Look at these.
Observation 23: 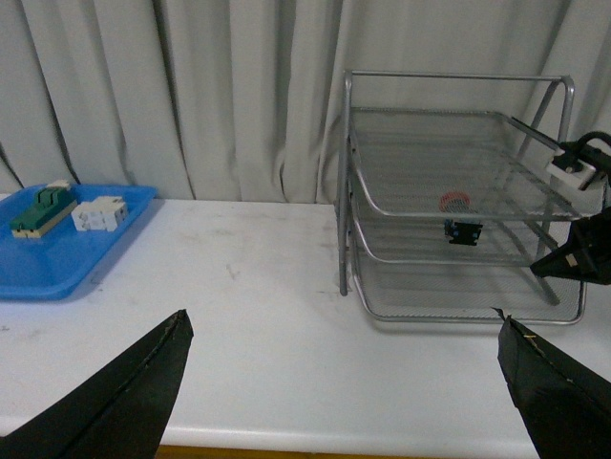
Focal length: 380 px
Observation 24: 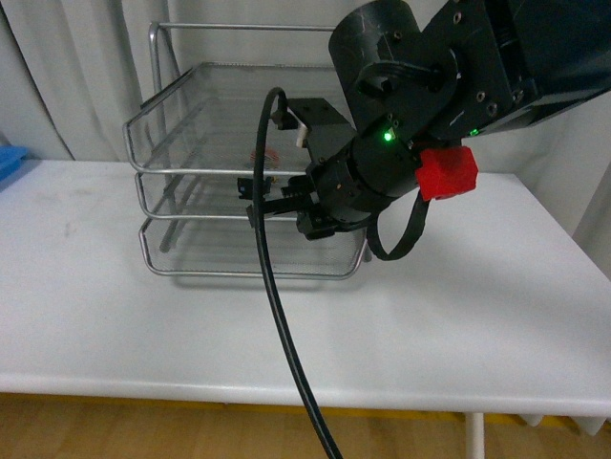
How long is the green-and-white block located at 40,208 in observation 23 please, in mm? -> roughly 125 mm
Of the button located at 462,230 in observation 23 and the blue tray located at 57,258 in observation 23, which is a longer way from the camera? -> the blue tray
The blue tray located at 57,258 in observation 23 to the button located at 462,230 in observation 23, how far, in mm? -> roughly 597 mm
